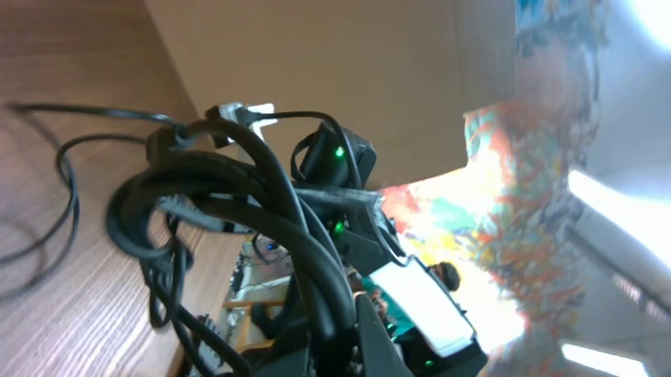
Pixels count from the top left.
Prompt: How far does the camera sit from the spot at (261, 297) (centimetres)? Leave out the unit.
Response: 233.2

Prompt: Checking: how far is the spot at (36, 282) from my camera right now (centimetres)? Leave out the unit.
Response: 36.2

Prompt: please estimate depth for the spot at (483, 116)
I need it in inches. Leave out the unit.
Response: 89.8

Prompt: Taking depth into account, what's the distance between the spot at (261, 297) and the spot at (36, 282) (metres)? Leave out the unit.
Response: 2.082

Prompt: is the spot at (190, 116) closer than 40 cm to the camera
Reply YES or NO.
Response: NO

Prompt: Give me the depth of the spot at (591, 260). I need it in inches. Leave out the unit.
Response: 102.6

